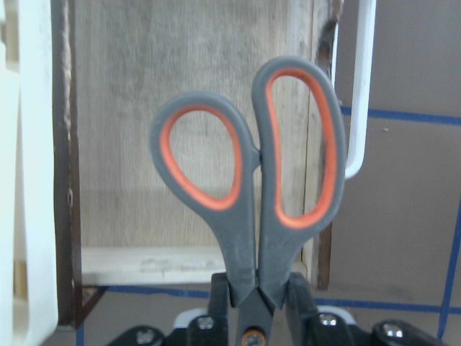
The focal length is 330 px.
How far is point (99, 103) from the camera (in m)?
0.27
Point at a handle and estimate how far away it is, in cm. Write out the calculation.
Pixel: (284, 232)
Endpoints: (262, 182), (344, 179)
Span in the image = sqrt((344 - 262)^2 + (182 - 179)^2) = 82 px
Physical span ≈ 3.5 cm
Distance = focal length * physical span / span in the image = 330 * 3.5 / 82 = 14.1 cm
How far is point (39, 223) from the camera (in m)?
0.18
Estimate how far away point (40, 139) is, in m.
0.18
